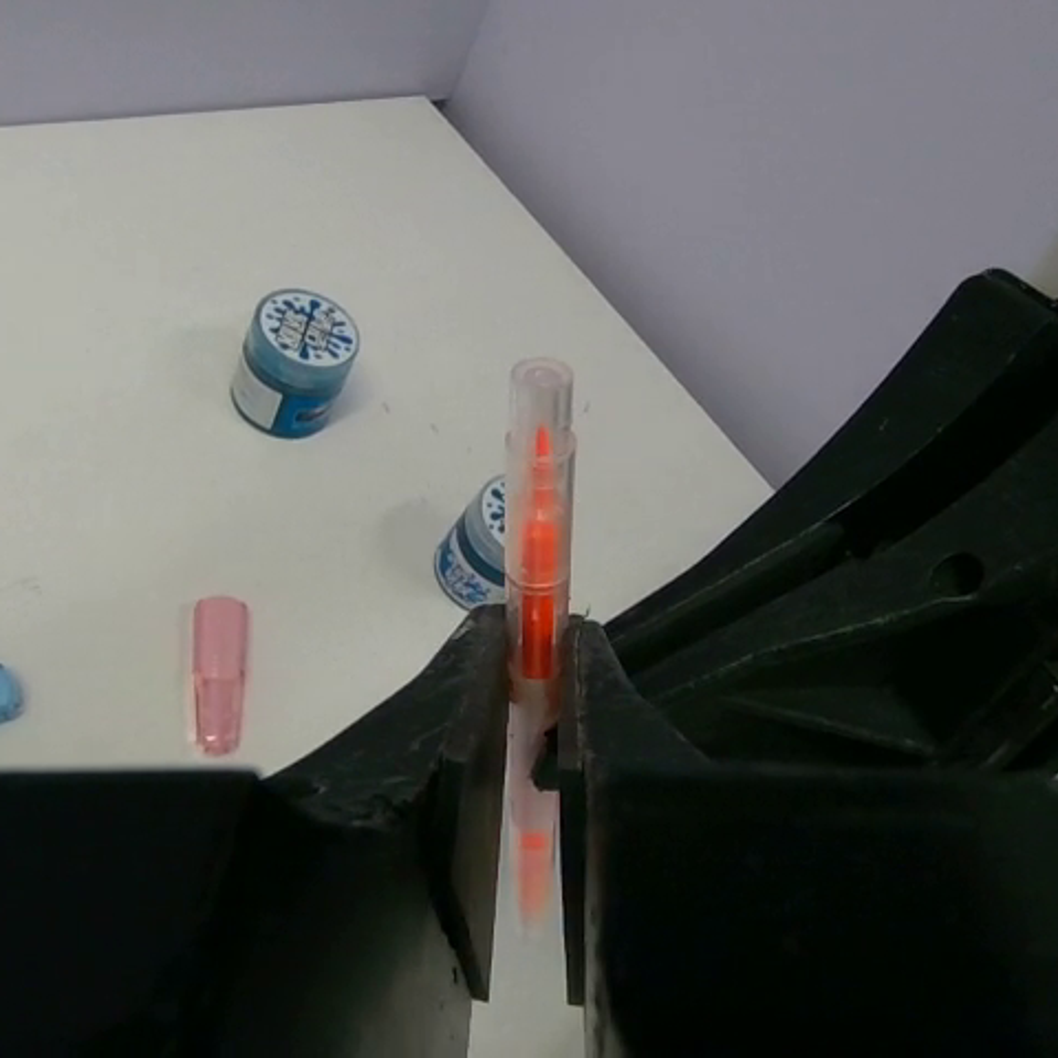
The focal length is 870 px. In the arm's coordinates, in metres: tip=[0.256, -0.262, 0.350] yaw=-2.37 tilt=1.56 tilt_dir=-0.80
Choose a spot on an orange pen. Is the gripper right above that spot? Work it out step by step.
Orange pen: at (530, 596)
Where the gripper would land: (193, 989)
Error right in the picture ≈ -0.009 m (measured parallel to the ground, though from here the point appears right of the landing spot)
Error up in the picture ≈ -0.006 m (measured parallel to the ground, though from here the point appears above the landing spot)
Picture right, in the arm's axes = (cos(yaw), sin(yaw)) = (cos(-2.37), sin(-2.37)) = (-0.717, -0.697)
Picture up, in the arm's axes = (-sin(yaw), cos(yaw)) = (0.697, -0.717)
Move = error right × picture right + error up × picture up = -0.009 × (-0.717, -0.697) + (-0.006) × (0.697, -0.717) = (0.002, 0.011) m
Goal = tip + move = (0.256, -0.262) + (0.002, 0.011) = (0.258, -0.251) m
Distance to move = √(0.002² + 0.011²) = 0.011 m
Lined up (within 0.02 m)? 0.011 < 0.02, so yes
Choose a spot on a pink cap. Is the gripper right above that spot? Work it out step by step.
Pink cap: at (221, 618)
Where the gripper would land: (193, 989)
Error right in the picture ≈ -0.036 m (measured parallel to the ground, though from here the point appears right of the landing spot)
Error up in the picture ≈ 0.171 m
Picture right, in the arm's axes = (cos(yaw), sin(yaw)) = (cos(-2.37), sin(-2.37)) = (-0.717, -0.697)
Picture up, in the arm's axes = (-sin(yaw), cos(yaw)) = (0.697, -0.717)
Move = error right × picture right + error up × picture up = -0.036 × (-0.717, -0.697) + 0.171 × (0.697, -0.717) = (0.145, -0.098) m
Goal = tip + move = (0.256, -0.262) + (0.145, -0.098) = (0.401, -0.360) m
Distance to move = √(0.145² + (-0.098)²) = 0.175 m
Lined up (within 0.02 m)? 0.175 ≥ 0.02, so no
